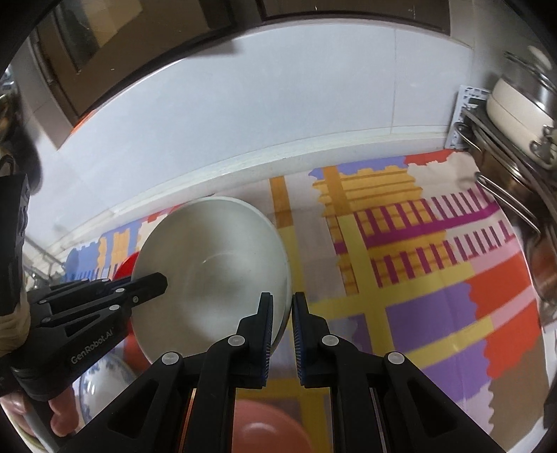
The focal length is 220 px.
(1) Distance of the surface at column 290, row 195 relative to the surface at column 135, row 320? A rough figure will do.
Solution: 11 in.
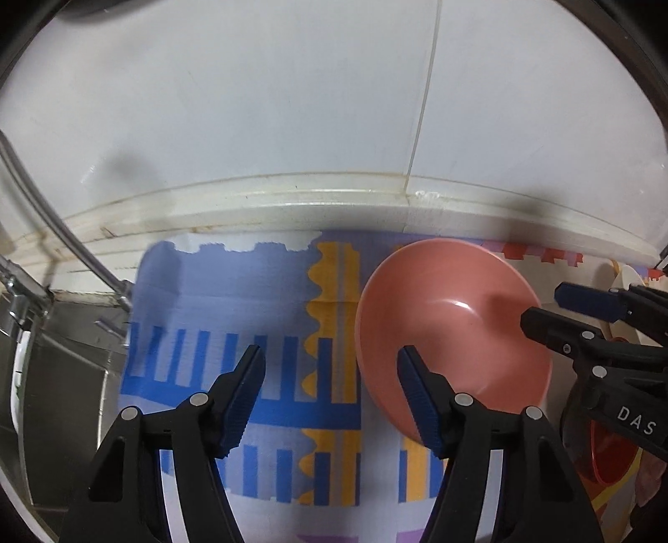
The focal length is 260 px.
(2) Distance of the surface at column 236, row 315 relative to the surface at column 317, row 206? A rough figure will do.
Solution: 4 in.
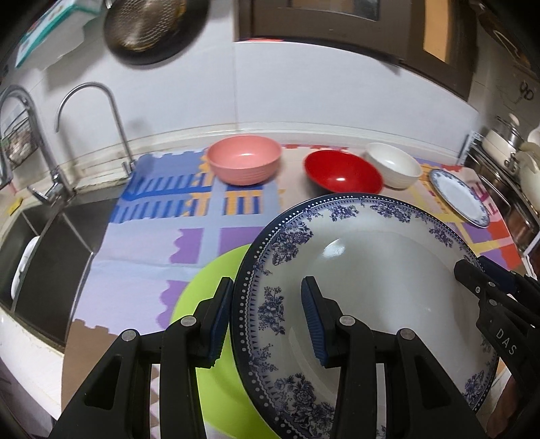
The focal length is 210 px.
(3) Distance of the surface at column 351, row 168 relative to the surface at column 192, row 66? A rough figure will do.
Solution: 14 in.
